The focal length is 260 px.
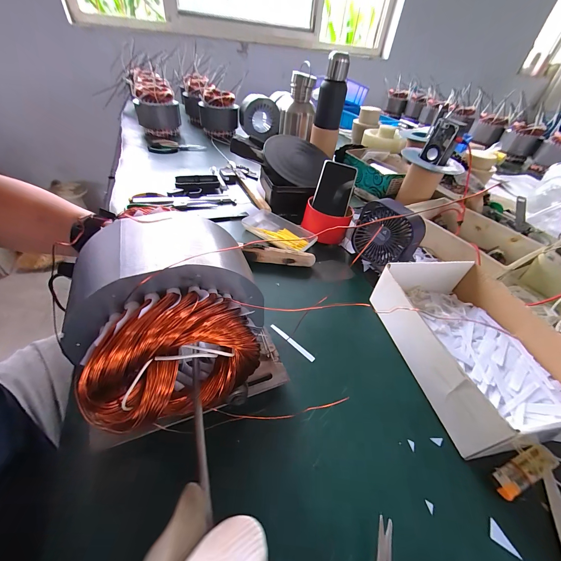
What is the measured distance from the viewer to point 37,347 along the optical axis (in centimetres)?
45.3

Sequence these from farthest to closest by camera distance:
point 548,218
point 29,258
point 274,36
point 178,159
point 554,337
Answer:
point 274,36 > point 29,258 > point 178,159 > point 548,218 > point 554,337

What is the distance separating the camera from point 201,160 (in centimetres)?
85.7

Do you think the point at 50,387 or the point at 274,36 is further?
the point at 274,36

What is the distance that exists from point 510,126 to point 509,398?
152.9 centimetres

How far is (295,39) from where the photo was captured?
1789 millimetres

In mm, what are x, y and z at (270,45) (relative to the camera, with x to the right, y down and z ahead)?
(-67, -1522, 1671)

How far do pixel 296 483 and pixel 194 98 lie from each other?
1291 mm

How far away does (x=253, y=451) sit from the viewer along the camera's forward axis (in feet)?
0.835

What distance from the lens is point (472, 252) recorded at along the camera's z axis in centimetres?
51.1

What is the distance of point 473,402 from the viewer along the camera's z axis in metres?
0.263

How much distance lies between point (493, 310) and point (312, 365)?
1.018ft

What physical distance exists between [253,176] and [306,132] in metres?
0.296

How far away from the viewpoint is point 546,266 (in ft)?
1.580

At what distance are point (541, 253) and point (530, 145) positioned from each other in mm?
1130

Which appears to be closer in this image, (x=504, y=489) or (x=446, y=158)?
(x=504, y=489)

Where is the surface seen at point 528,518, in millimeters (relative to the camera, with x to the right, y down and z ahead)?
(240, 231, 249)

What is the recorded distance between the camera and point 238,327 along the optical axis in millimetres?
180

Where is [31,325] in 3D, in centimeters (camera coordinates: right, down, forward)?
(-115.6, 21.1, 119.4)

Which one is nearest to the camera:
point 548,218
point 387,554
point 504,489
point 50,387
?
point 387,554

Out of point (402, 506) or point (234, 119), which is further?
point (234, 119)

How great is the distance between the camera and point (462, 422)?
0.901 ft

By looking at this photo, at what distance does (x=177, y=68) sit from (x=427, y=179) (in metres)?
1.197
